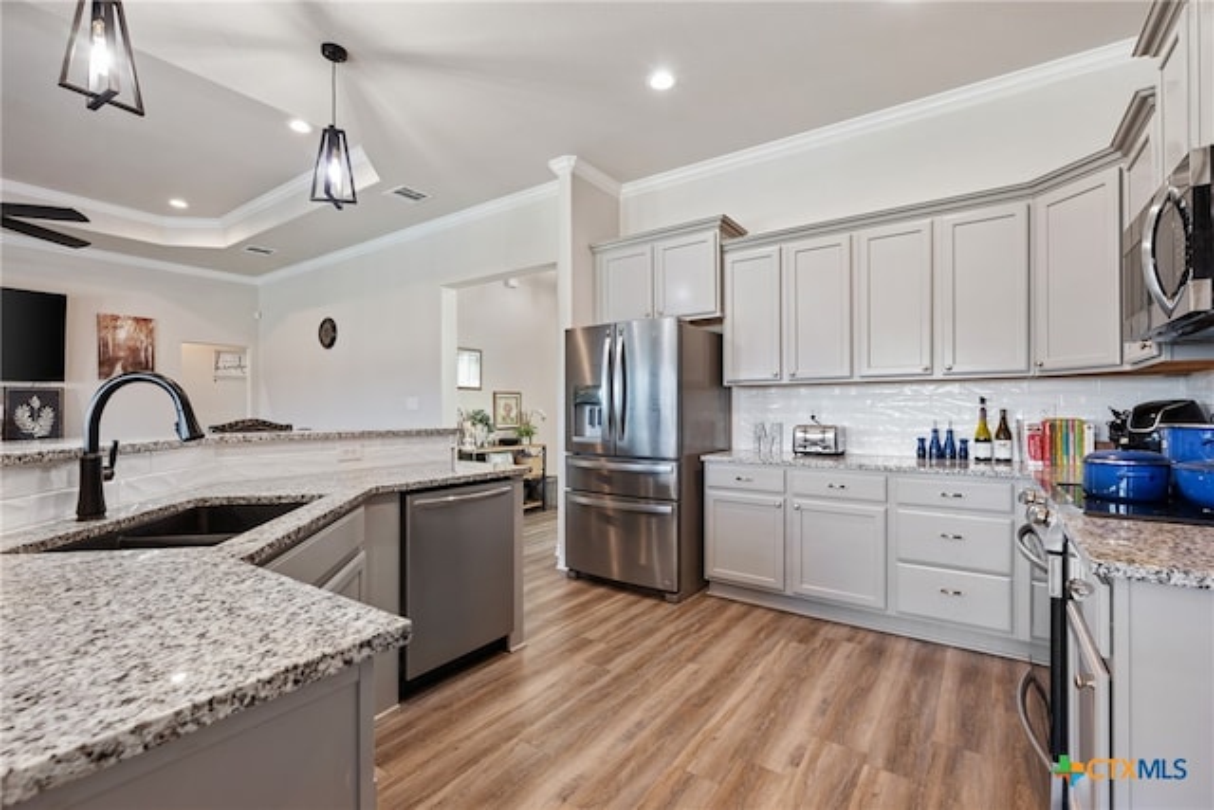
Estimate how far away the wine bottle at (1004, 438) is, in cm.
291.4
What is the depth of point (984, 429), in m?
3.004
